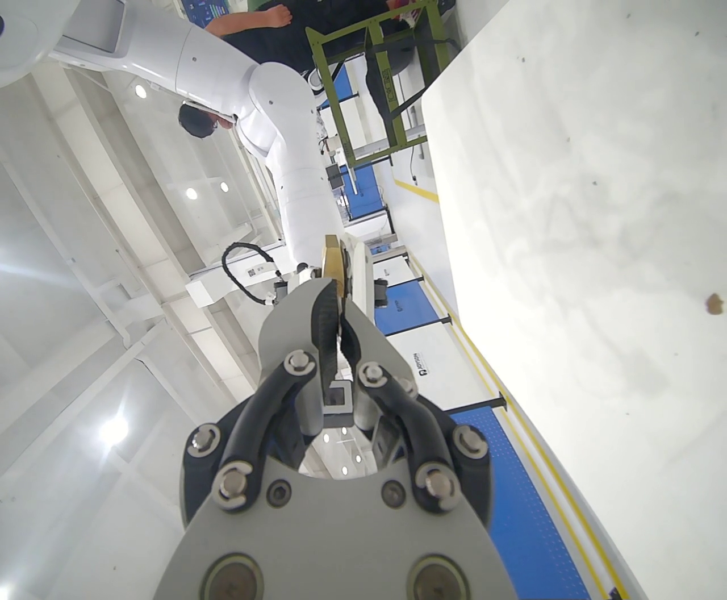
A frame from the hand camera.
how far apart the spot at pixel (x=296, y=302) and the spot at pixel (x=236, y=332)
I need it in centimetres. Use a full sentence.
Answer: From the spot at pixel (x=296, y=302) to the spot at pixel (x=236, y=332) it is 506.3 centimetres.
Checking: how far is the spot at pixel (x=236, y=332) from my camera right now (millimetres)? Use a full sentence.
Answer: The distance between the lens and the spot at pixel (x=236, y=332) is 4786 millimetres.
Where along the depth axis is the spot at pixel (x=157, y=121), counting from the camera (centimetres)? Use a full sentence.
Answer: The camera sees the spot at pixel (x=157, y=121) at a depth of 385.8 centimetres.
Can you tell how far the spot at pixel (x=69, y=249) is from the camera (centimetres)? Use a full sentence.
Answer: The spot at pixel (x=69, y=249) appears at a camera distance of 272.6 centimetres.
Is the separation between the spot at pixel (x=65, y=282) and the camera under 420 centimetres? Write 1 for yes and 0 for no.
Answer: 1
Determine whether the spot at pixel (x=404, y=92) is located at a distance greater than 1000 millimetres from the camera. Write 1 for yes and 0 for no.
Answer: 1
